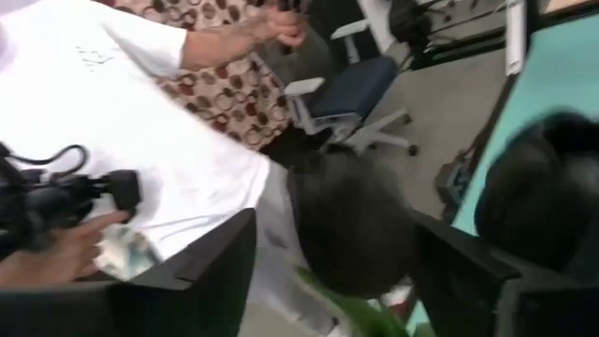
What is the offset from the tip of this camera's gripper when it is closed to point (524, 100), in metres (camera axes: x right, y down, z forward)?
(0.365, -0.136, 0.407)

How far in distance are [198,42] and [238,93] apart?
144.8cm

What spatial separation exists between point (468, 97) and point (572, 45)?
159.9 centimetres

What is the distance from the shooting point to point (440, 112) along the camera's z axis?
2064mm

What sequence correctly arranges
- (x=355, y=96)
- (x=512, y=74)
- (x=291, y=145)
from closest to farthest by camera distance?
(x=512, y=74), (x=355, y=96), (x=291, y=145)

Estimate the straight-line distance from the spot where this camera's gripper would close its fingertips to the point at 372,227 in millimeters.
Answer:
13

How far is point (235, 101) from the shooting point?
2.05 metres

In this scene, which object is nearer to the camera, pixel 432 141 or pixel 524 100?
pixel 524 100

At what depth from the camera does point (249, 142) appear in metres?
2.10

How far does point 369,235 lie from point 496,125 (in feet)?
1.68

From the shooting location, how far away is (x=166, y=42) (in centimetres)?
63.7

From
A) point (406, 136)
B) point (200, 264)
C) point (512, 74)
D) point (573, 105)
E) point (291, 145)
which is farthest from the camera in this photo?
point (291, 145)

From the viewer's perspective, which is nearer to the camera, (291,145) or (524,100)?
(524,100)

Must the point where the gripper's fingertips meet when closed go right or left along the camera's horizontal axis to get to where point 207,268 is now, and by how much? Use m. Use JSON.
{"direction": "left", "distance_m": 0.031}

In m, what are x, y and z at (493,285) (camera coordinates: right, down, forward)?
(0.038, 0.023, 0.060)

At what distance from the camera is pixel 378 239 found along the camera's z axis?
0.11 meters

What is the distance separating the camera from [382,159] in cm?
205.3

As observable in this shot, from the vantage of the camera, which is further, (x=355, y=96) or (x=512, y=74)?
(x=355, y=96)

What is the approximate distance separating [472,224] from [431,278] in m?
0.38

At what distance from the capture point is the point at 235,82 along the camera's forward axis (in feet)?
6.73

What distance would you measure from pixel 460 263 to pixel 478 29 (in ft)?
10.42

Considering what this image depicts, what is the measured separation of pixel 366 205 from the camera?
10.7cm

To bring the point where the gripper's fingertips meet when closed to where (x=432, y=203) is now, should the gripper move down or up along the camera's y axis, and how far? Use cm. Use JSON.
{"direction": "down", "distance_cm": 15.8}

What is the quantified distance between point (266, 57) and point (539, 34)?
1828 mm

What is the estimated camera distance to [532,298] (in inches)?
2.05

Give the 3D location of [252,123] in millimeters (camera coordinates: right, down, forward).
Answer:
(-371, -321, 2116)

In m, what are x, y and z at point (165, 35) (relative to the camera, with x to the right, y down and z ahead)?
(-0.298, -0.284, 0.639)
